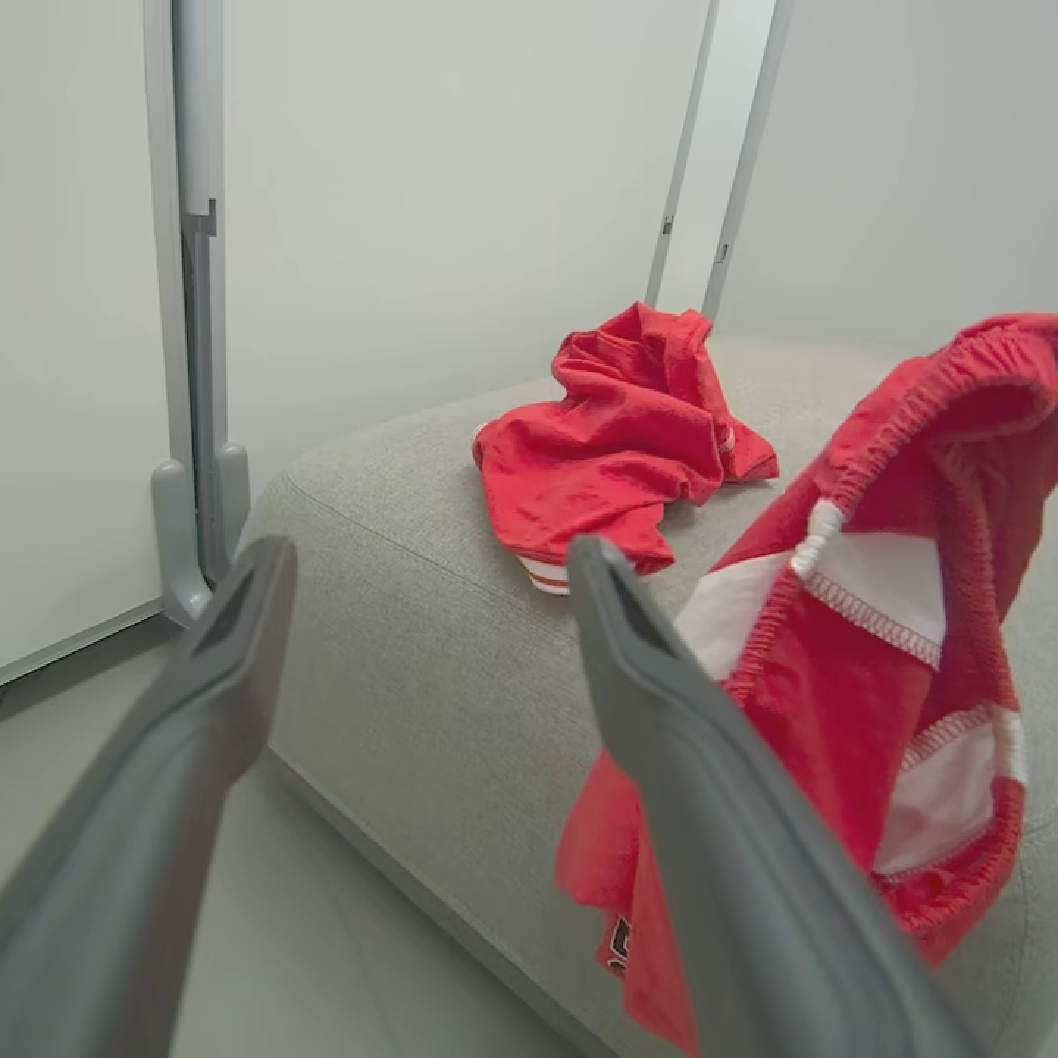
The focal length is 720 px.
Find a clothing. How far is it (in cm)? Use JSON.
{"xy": [589, 457], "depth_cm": 44.7}
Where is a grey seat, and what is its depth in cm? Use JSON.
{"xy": [432, 732], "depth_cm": 43.5}
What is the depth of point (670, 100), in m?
1.305
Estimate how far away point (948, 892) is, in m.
0.188
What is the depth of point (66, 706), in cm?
75.6
